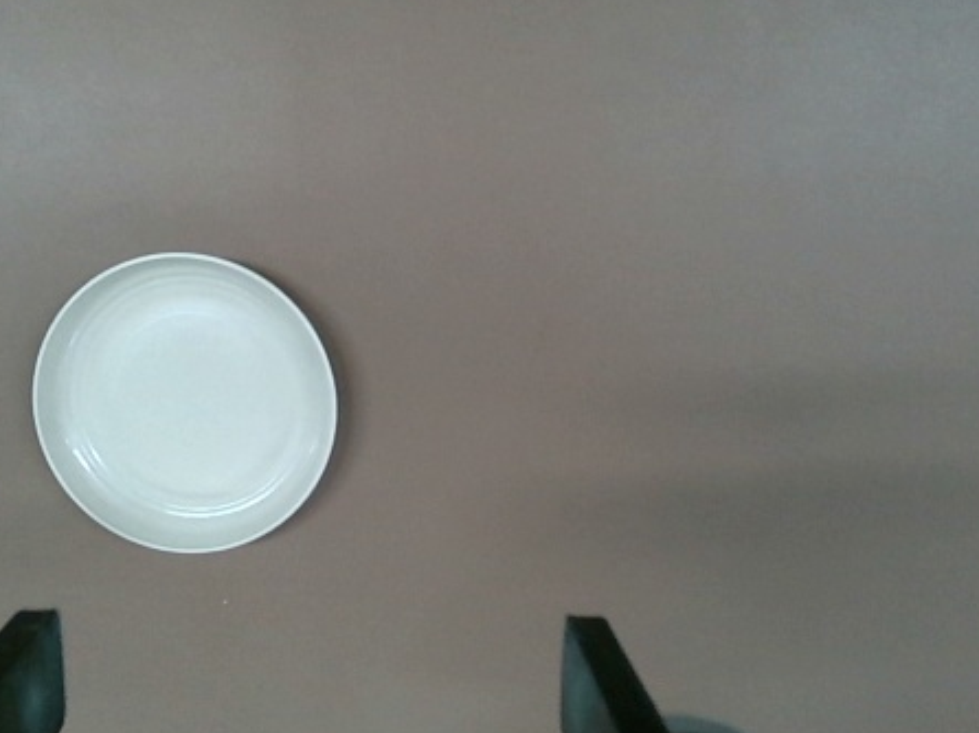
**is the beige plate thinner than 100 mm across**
No

